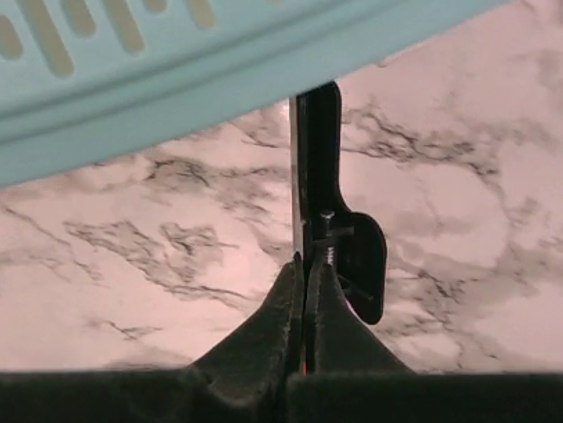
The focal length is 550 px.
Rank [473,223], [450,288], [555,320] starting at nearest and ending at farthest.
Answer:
[473,223] < [450,288] < [555,320]

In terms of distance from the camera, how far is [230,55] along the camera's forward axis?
113 millimetres

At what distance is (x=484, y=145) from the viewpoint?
0.249 metres

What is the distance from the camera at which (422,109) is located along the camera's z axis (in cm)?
23.6

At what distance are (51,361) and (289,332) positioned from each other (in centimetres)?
23.5

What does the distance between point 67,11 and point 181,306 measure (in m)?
0.197

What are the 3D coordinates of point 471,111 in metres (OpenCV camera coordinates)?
(0.086, -0.046, 0.239)

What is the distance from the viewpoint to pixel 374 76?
0.226 meters

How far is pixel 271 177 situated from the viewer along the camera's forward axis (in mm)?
247

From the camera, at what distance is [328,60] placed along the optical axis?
0.397 feet

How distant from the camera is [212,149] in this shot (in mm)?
237

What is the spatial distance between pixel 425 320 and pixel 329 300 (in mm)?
211

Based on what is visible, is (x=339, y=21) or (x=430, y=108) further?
(x=430, y=108)

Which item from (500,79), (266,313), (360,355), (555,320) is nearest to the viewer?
(360,355)

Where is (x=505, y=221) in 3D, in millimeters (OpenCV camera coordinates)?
(117, 6, 275)

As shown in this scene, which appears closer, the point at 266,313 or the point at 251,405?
the point at 251,405

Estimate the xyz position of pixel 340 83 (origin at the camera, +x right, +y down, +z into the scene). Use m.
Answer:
(0.025, -0.054, 0.226)

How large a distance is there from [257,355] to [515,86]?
0.659 feet

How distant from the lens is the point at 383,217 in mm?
265

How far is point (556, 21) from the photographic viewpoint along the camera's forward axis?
220mm

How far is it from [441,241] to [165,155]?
144 mm

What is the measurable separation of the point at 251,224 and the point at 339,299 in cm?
14.9

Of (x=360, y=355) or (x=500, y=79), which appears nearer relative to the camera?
(x=360, y=355)
